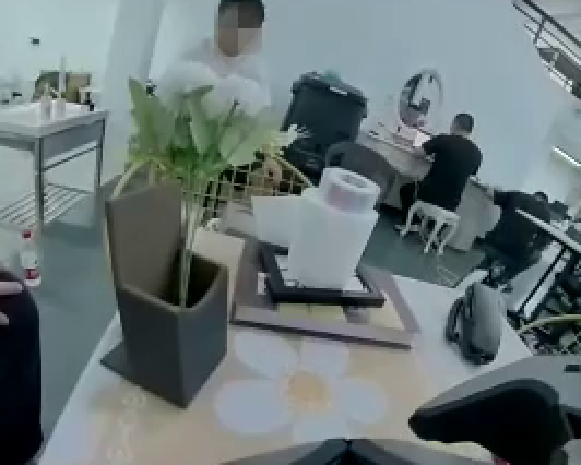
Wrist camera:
Checking pixel x=127, y=66 against pixel x=518, y=221, the one with less depth is pixel x=127, y=66.
Looking through the camera, pixel x=348, y=110 is about 2.4 meters away.
Pixel x=455, y=66 has a depth from the camera of 3.0 meters.
Comparing how far pixel x=156, y=92 and pixel x=132, y=234 are from the camera, the farther is pixel x=156, y=92.
In camera coordinates, pixel x=282, y=22 has a depth of 2.7 meters.
